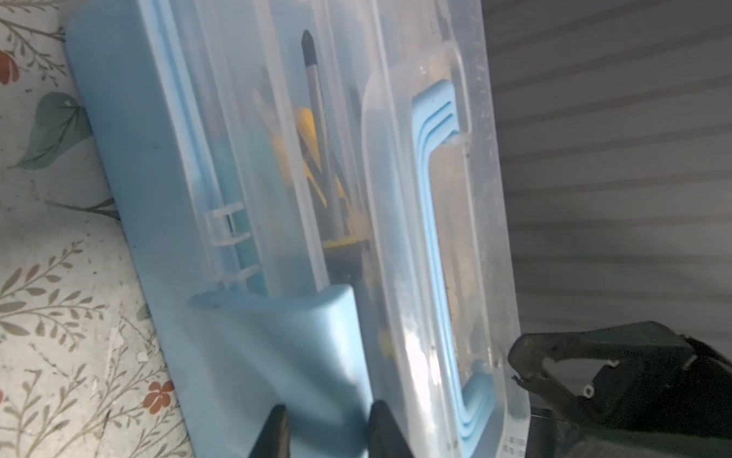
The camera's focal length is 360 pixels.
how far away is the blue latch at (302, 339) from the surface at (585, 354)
Roughly 15.2 centimetres in a straight line.

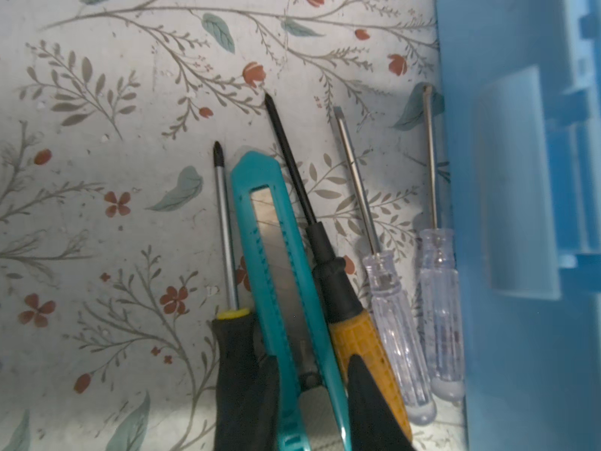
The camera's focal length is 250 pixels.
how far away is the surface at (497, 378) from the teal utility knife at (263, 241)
Roughly 11.0 centimetres in a straight line.

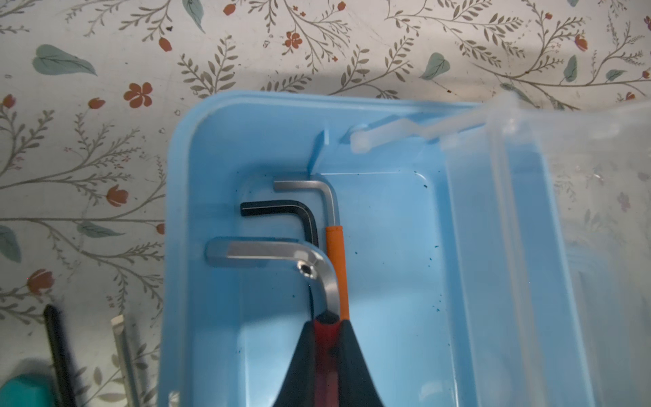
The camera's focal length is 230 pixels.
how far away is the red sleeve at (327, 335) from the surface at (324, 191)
Roughly 8.6 centimetres in a straight line.

